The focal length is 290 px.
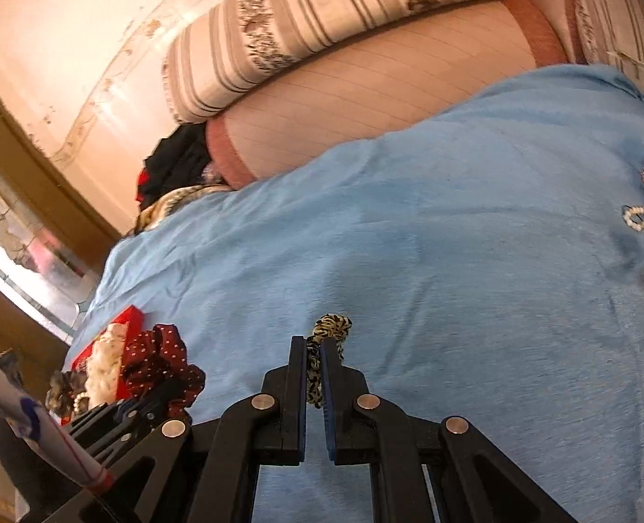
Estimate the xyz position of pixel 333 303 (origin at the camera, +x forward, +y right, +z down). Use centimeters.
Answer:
(25.3, 1.0, 3.7)

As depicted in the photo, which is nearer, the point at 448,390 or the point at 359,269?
the point at 448,390

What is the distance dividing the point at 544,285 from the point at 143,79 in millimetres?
1085

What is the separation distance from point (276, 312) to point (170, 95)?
1.750 feet

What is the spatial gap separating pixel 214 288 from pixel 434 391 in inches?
11.98

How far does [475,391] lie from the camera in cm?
14.8

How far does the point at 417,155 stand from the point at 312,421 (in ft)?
1.060

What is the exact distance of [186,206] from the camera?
633 millimetres

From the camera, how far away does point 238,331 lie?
11.53 inches

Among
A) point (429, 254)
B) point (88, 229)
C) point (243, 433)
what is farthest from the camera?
point (88, 229)

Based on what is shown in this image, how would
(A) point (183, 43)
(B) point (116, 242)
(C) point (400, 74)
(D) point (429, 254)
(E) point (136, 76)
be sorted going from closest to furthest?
(D) point (429, 254), (C) point (400, 74), (A) point (183, 43), (E) point (136, 76), (B) point (116, 242)

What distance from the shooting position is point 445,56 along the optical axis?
14.04 inches

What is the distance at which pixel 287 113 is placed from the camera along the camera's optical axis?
48.5 cm

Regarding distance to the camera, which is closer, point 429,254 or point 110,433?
point 110,433

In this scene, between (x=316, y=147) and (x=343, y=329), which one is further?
(x=316, y=147)

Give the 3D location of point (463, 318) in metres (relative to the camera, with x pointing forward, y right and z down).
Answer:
(0.185, 0.102, 0.040)

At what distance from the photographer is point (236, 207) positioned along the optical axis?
1.717 feet

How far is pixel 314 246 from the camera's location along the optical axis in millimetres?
316

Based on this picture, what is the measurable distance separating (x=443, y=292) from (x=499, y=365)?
0.243 feet

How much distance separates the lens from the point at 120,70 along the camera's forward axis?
62.4 centimetres

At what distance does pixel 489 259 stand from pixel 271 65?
44.3 cm

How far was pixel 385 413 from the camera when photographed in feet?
0.223

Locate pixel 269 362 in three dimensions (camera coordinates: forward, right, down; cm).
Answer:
(24.7, -4.8, 9.2)
